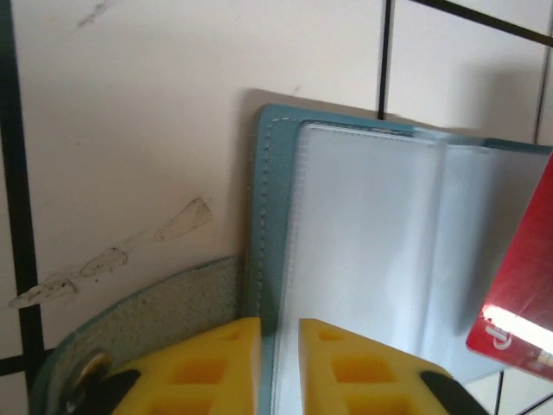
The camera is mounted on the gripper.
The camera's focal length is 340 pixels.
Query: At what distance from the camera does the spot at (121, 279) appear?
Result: The depth is 0.082 meters.
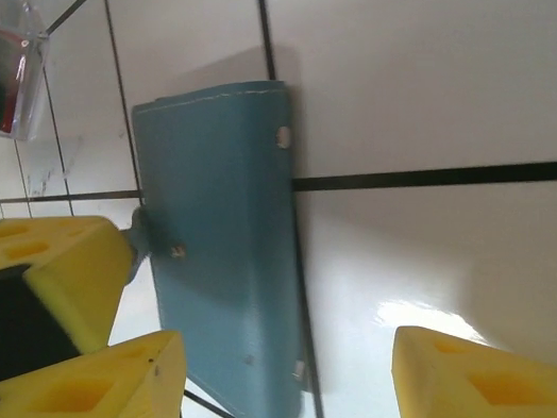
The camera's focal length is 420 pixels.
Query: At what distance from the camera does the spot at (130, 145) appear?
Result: The depth is 0.199 meters.
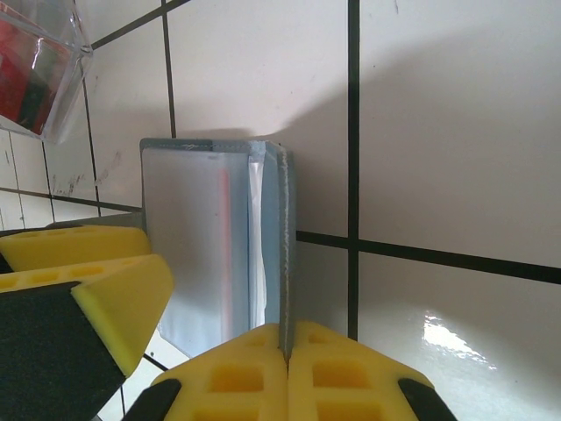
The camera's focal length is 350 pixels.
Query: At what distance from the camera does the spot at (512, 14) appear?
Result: The depth is 0.079 meters.
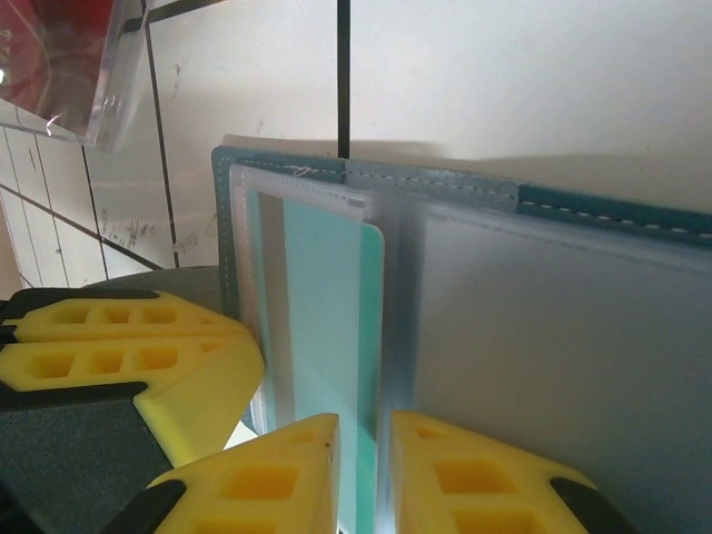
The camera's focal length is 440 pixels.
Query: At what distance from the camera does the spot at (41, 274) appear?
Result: The depth is 0.395 meters.
